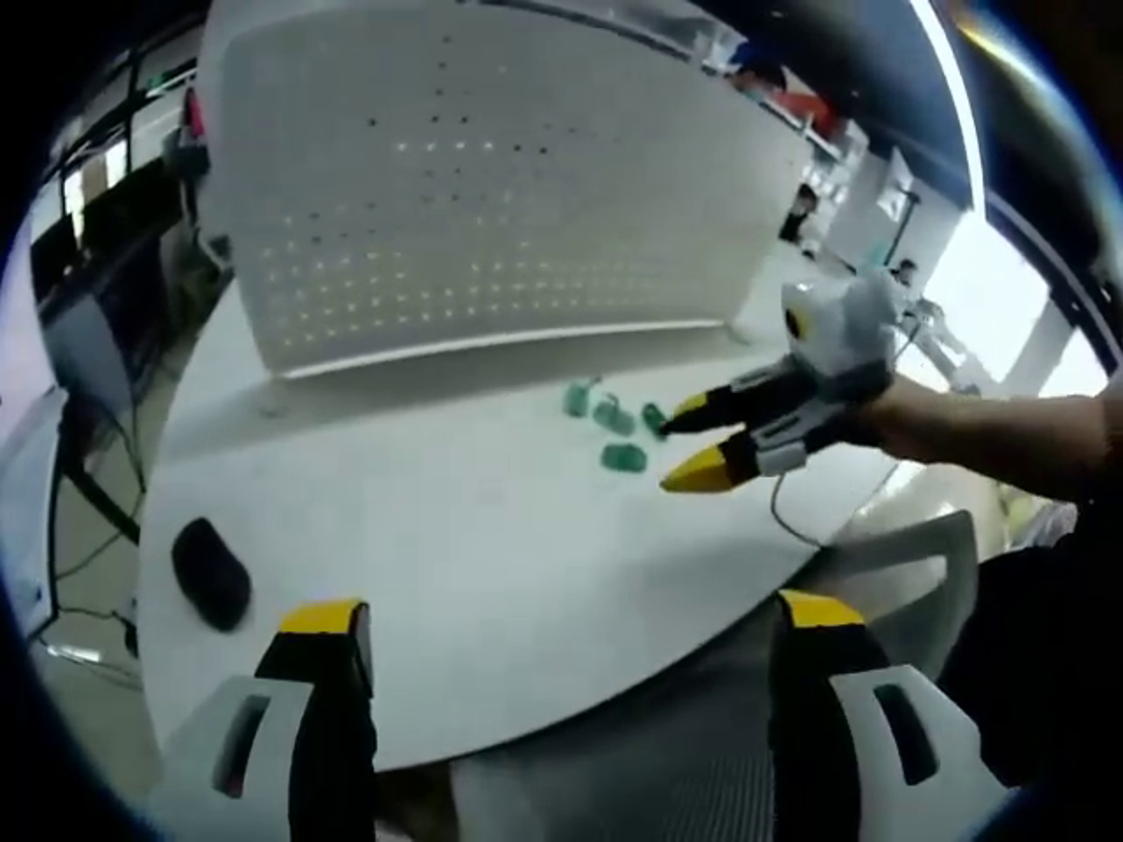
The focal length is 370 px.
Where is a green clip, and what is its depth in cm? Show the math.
Position in the image: (618, 456)
Opposite edges: (600, 458), (646, 458)
Size in pixels = 646 - 600 = 46 px
Physical size ≈ 4.7 cm
Distance = focal length · physical size / size in pixels = 370 · 4.7 / 46 = 37.8 cm
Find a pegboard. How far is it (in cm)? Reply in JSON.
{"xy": [443, 174], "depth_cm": 26.1}
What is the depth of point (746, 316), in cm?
67.8
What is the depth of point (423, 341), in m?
0.393
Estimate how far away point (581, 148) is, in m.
0.289
